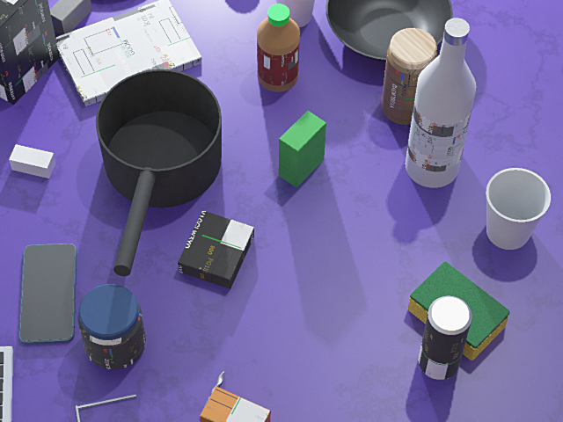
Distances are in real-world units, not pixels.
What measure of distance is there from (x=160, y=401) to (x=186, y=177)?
30.6 cm

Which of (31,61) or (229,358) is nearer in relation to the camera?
(229,358)

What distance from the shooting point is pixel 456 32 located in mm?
1696

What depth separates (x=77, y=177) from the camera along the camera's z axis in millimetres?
1938

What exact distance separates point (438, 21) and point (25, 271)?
28.02 inches

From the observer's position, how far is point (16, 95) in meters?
1.995

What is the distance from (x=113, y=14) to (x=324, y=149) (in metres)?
0.410

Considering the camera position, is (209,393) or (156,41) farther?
(156,41)

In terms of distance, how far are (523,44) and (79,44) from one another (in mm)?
660

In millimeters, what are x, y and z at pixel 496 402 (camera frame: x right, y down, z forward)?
(273, 243, 1762)

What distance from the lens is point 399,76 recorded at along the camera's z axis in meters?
1.896

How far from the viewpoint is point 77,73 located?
2016 mm

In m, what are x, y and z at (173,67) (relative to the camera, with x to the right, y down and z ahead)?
(-0.157, -0.210, 2.025)

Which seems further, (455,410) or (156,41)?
(156,41)

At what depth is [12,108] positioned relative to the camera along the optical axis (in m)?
2.000

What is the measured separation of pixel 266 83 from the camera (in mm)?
2010

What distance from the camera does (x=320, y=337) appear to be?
1.808 meters
